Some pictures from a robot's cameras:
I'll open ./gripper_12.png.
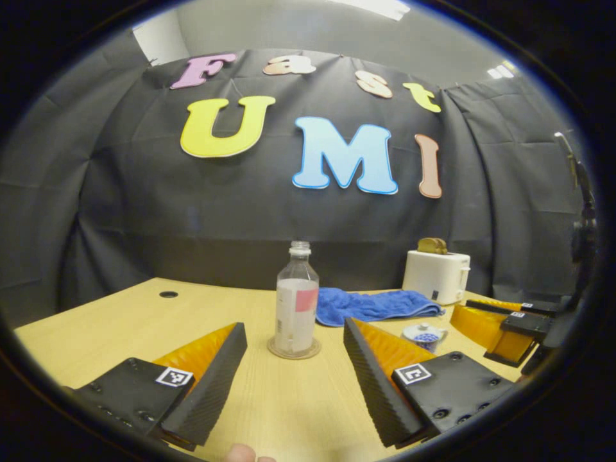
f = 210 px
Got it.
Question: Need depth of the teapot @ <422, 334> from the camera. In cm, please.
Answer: 21.2

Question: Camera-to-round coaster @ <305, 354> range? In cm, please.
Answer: 27.8

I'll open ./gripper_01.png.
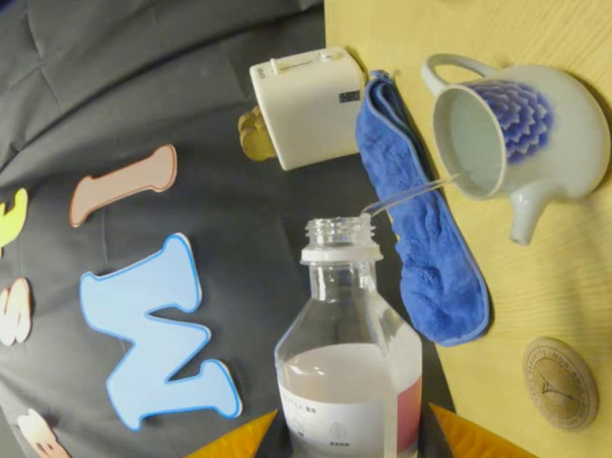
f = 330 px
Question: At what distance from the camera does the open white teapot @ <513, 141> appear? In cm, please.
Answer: 10.3

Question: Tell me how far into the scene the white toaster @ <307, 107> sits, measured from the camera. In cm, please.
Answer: 47.5

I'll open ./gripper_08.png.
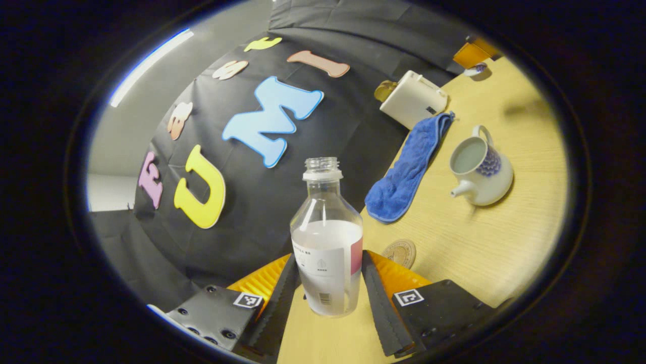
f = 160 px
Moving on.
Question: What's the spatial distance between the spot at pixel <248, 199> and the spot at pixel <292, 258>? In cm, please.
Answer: 52.4

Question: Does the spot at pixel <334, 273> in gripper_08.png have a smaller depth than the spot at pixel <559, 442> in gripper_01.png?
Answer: Yes.

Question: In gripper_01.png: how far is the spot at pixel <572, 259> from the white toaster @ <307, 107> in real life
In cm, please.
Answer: 42.9

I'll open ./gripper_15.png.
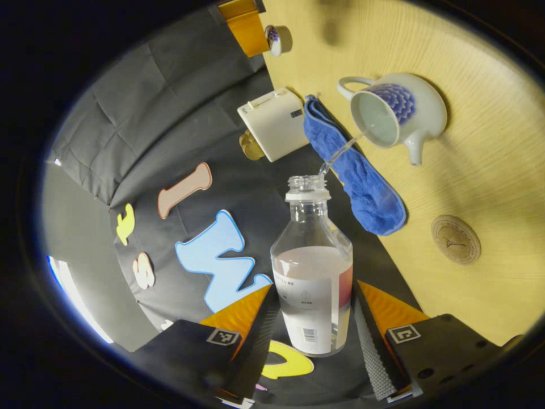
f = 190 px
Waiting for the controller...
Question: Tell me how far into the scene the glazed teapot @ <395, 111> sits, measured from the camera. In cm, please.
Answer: 8.9

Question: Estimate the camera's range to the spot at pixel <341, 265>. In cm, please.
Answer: 9.9

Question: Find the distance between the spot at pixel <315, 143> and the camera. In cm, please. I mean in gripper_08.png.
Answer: 57.2

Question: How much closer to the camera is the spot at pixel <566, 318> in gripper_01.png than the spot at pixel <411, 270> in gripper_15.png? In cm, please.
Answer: 19.2

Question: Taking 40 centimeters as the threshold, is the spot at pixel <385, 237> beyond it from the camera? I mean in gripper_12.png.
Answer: Yes.

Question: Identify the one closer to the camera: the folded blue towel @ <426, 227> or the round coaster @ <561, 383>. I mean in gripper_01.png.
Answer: round coaster

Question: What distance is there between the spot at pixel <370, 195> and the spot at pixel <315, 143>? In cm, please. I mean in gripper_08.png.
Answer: 29.1

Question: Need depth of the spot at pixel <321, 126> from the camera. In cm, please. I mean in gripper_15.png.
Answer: 35.9

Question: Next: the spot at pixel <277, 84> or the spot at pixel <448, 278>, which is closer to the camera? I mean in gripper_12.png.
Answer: spot at pixel <448, 278>

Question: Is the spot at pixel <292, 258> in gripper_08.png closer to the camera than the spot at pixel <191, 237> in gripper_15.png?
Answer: Yes.

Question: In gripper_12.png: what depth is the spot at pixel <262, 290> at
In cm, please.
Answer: 64.3

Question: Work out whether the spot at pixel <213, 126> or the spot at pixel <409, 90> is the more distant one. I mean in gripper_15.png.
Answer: spot at pixel <213, 126>

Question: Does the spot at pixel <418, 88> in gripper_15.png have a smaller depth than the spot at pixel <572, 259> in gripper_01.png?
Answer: Yes.

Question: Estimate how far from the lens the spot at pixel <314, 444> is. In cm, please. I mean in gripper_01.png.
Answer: 9.2

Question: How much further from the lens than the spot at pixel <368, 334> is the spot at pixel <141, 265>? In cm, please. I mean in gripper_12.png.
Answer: 46.8

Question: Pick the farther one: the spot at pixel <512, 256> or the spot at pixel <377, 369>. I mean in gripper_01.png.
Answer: spot at pixel <512, 256>

